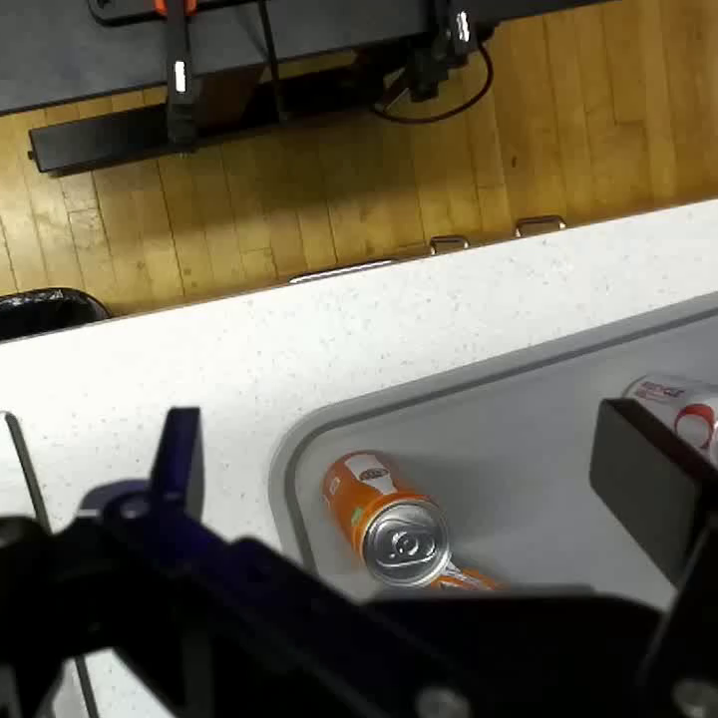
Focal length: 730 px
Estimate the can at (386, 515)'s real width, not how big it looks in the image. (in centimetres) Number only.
5.1

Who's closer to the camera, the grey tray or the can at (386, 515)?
can

